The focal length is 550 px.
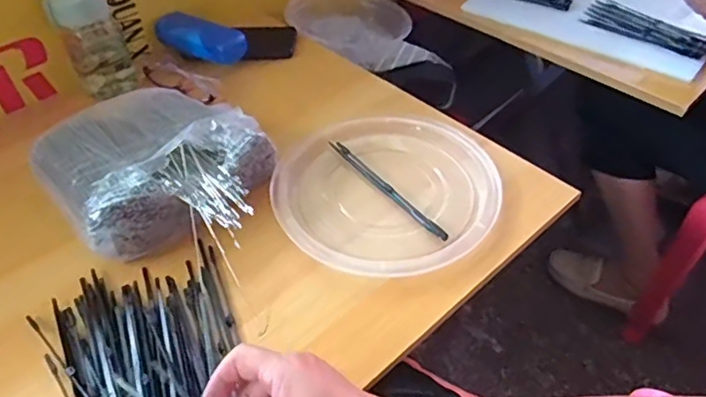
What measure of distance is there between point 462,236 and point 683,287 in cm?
63.0

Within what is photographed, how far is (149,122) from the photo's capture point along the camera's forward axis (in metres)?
0.60

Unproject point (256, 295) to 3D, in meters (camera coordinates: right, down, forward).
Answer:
(-0.087, 0.087, 0.498)

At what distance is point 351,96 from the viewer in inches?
28.46

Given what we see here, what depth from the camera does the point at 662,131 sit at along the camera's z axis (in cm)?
86.8

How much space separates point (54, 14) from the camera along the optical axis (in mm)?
661

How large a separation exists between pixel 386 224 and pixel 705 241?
2.051ft

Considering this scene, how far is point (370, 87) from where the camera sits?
0.72 metres

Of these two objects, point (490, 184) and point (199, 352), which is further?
point (490, 184)

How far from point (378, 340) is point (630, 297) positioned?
2.365 feet

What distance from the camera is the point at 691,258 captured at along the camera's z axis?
920mm

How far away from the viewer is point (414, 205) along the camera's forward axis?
1.840 ft

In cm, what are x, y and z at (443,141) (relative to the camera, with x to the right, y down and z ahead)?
(10.4, -6.5, 63.3)

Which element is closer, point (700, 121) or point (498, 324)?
point (700, 121)

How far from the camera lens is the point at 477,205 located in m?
0.57

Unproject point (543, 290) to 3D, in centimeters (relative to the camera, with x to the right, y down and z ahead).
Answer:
(38.8, 18.8, 112.7)

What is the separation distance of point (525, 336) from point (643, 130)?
1.410 feet

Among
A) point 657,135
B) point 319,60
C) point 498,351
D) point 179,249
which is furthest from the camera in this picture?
point 498,351

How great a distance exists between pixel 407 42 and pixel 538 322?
59.1cm

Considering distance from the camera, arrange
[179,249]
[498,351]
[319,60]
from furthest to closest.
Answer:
[498,351] → [319,60] → [179,249]

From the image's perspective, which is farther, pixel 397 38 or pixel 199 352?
pixel 397 38

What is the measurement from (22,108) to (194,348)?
472mm

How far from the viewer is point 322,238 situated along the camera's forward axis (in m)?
0.54
